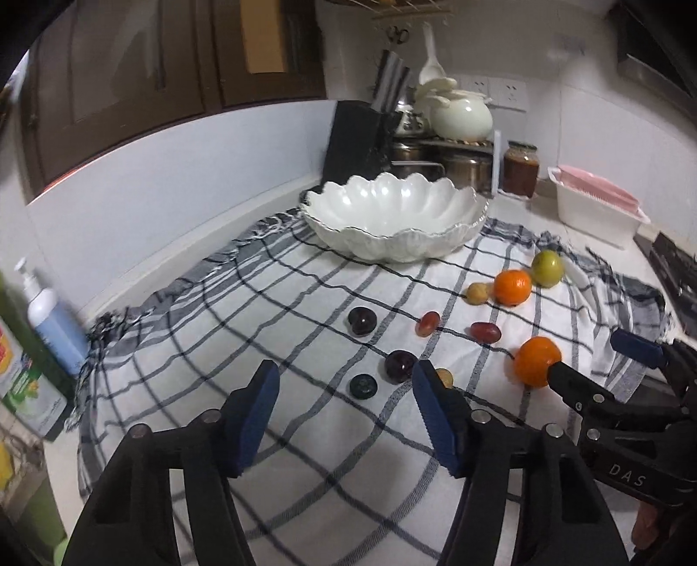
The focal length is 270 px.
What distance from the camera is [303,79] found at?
1.751ft

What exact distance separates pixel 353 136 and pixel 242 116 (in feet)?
0.737

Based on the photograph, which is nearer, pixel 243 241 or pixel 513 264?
pixel 513 264

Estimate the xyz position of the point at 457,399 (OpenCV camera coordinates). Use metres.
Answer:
(0.039, 0.036, 0.083)

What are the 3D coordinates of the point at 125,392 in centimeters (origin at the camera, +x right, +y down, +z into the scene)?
(-25.1, 11.0, 21.3)

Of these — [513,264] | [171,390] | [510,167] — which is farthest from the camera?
[510,167]

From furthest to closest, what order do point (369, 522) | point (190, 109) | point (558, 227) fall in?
point (558, 227) → point (190, 109) → point (369, 522)

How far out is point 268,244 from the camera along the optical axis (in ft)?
1.435

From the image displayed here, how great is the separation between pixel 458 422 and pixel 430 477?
11.3 cm

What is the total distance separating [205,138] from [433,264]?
423 mm

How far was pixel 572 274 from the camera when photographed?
0.282m

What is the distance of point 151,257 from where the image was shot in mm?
347

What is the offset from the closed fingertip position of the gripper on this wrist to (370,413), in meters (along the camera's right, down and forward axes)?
(0.019, 0.056, 0.062)

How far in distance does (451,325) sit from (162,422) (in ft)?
0.989

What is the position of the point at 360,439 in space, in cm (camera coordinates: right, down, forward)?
(1.1, 10.5, 17.5)

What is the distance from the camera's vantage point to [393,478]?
149 mm

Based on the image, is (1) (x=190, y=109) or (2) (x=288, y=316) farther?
(1) (x=190, y=109)

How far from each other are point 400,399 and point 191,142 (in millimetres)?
472

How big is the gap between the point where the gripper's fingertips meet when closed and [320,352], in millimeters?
120

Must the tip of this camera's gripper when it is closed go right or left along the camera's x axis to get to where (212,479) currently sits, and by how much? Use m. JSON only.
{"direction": "left", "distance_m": 0.033}

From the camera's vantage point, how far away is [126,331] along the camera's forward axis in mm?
276

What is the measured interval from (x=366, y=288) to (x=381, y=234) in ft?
0.438

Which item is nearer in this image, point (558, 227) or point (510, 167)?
point (558, 227)

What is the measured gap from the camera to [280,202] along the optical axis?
530 mm

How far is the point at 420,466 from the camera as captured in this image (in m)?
0.153

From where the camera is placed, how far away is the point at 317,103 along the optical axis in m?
0.530

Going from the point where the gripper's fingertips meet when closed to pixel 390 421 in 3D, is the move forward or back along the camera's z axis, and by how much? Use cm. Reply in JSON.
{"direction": "forward", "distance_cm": 5.5}
